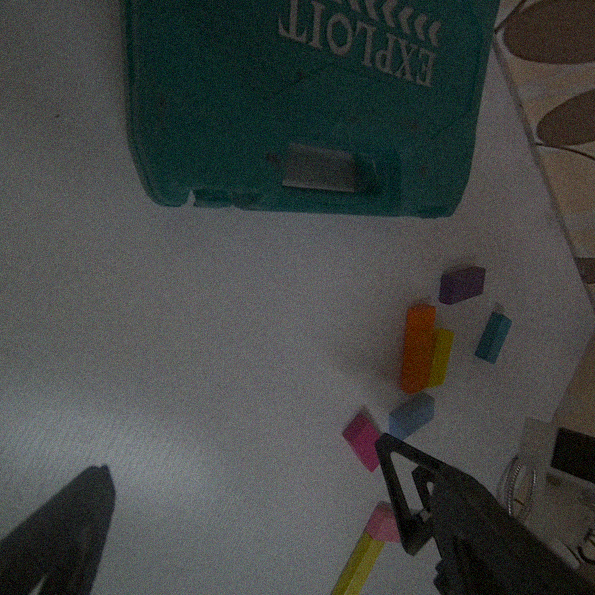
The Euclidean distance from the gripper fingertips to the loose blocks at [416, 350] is 292 mm.
